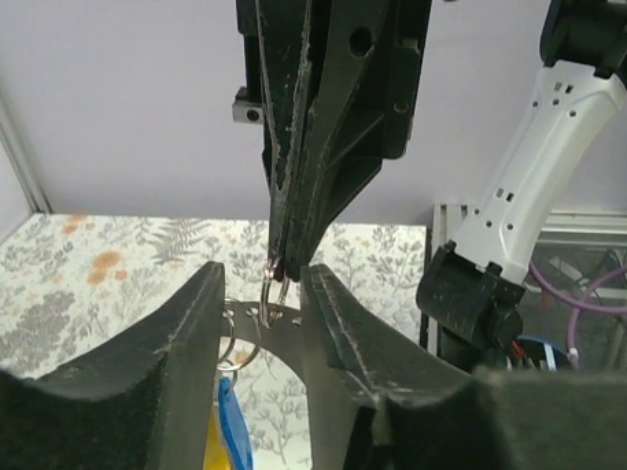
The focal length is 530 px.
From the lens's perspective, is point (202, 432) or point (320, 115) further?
point (320, 115)

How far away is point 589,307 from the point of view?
0.617 metres

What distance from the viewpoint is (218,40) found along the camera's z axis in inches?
29.38

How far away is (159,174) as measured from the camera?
2.974 feet

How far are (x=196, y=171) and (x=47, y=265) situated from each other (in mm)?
282

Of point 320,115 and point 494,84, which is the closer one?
point 320,115

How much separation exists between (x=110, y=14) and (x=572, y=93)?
2.060ft

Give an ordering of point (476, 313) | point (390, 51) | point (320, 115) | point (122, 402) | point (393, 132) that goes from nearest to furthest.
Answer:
point (122, 402) → point (320, 115) → point (390, 51) → point (393, 132) → point (476, 313)

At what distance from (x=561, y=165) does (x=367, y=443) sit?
1.534 ft

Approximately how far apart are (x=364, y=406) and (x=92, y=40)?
85.7 centimetres

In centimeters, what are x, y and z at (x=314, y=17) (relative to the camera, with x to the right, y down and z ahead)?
(0.0, -7.2, 17.4)

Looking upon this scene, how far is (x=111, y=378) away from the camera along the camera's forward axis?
6.8 cm

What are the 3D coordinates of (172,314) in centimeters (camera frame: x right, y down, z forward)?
(-2.7, 1.5, 10.1)

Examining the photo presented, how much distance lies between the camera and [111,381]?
0.066 metres

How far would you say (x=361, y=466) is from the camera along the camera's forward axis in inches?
2.60

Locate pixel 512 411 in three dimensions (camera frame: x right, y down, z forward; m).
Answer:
(0.012, 0.011, 0.034)

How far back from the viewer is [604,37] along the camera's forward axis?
452 mm

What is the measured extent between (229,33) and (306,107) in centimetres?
62.4

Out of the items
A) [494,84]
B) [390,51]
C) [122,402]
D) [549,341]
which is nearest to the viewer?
[122,402]

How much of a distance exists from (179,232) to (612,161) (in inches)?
25.23

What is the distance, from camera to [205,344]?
11.6 cm

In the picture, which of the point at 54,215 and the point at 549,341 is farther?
the point at 54,215

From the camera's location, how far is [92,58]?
798 mm
